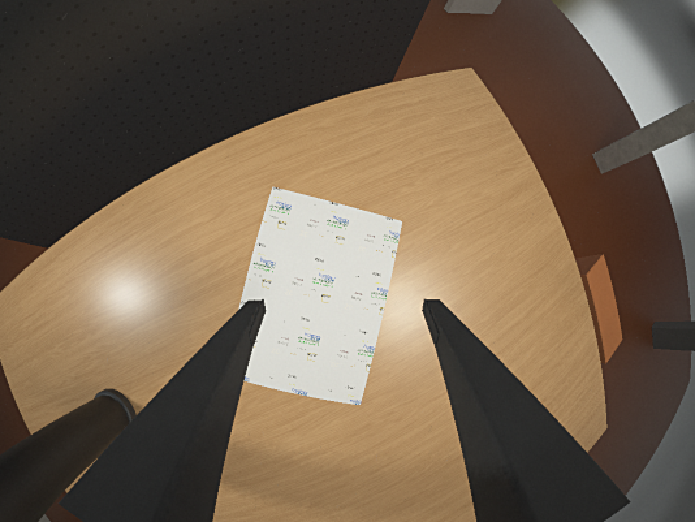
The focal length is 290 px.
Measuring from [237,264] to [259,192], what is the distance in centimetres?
11.6

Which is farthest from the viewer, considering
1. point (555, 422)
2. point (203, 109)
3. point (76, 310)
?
point (203, 109)

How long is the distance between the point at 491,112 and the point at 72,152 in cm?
94.0

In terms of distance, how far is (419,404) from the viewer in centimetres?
42.3

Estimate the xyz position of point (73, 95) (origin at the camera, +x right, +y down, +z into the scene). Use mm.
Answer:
(-500, -290, 283)

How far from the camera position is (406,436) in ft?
1.359

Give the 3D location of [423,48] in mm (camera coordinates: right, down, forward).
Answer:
(509, -1380, 1470)

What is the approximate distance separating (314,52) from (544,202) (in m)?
0.630

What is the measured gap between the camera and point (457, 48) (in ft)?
4.997

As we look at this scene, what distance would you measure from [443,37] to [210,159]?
79.46 inches

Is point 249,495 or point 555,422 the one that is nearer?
point 555,422

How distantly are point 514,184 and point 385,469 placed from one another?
0.584 metres

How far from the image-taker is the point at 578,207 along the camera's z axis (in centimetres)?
155.1

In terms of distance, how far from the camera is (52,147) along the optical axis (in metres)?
0.338

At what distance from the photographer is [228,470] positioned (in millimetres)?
363

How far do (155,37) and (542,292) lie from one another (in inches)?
33.94

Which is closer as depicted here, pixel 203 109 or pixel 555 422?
pixel 555 422

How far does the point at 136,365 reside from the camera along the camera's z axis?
1.170 feet

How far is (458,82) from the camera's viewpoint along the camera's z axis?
19.69 inches

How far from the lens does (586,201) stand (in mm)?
1577

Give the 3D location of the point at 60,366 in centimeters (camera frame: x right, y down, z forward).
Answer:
(-54.1, 21.3, 32.2)

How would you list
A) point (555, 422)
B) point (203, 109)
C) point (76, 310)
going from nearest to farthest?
point (555, 422)
point (76, 310)
point (203, 109)
